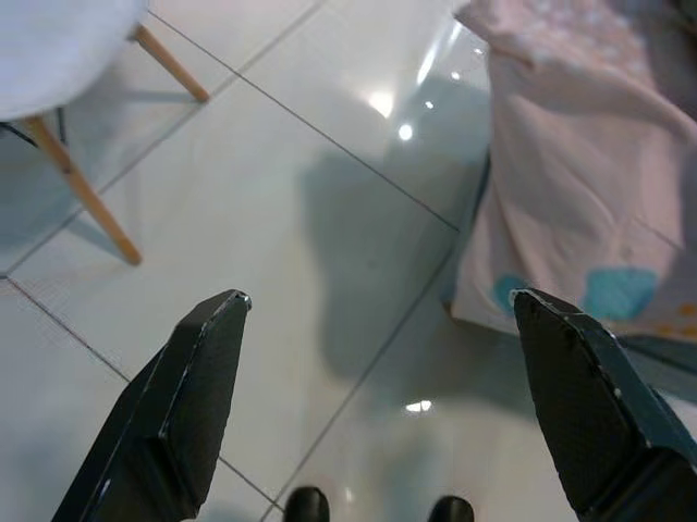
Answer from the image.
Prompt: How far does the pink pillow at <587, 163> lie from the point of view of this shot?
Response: approximately 37.9 centimeters

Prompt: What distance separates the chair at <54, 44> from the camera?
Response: approximately 44.2 centimeters

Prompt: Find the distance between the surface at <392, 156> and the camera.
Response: approximately 93.6 centimeters

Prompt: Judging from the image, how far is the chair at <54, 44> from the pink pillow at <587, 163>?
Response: approximately 52.3 centimeters

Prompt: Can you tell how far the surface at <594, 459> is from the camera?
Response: approximately 7.4 centimeters

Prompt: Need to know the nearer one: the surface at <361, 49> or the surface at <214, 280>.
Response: the surface at <214, 280>

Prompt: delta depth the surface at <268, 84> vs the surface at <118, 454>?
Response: approximately 90.8 centimeters

